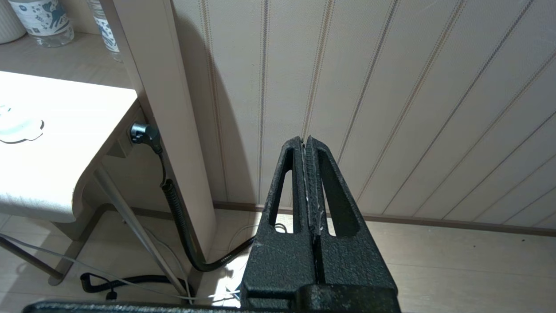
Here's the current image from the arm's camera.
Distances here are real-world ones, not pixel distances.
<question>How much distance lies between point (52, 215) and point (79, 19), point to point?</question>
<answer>15.7 inches or so.</answer>
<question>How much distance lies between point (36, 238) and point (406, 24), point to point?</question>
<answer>54.2 inches or so.</answer>
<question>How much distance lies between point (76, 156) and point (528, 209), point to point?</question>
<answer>45.6 inches or so.</answer>
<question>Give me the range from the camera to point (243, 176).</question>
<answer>Maybe 39.3 inches.</answer>
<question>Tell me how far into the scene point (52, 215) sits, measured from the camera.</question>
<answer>About 14.0 inches.</answer>
